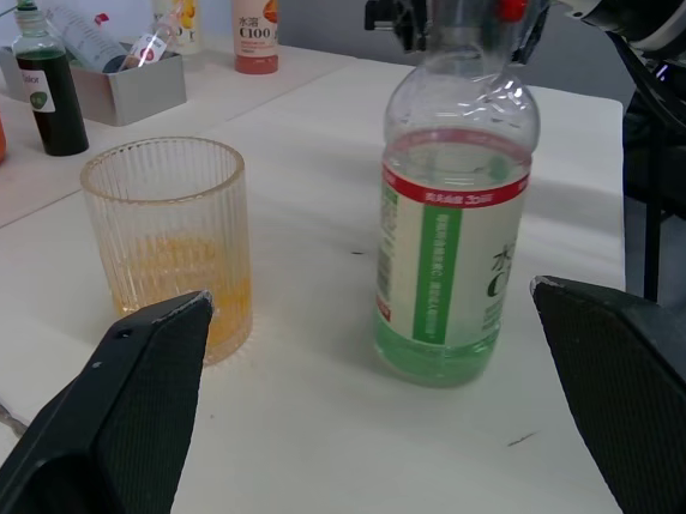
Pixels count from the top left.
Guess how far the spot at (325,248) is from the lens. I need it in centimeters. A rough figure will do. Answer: It's 32 centimeters away.
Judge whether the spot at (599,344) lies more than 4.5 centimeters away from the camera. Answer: yes
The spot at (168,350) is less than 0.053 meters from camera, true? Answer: no
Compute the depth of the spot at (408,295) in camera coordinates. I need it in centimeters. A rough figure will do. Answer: That's 21 centimeters.
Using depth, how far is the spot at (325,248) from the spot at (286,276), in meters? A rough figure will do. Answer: Estimated: 0.04 meters.
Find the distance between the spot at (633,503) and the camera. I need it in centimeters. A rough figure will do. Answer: About 7 centimeters.
